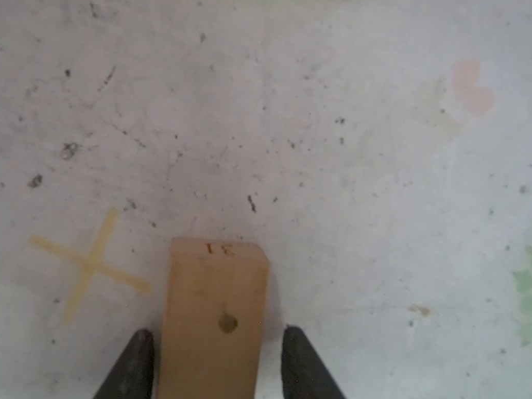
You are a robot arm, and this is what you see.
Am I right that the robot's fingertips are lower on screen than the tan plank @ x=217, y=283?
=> yes
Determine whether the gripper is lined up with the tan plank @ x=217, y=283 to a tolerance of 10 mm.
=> no
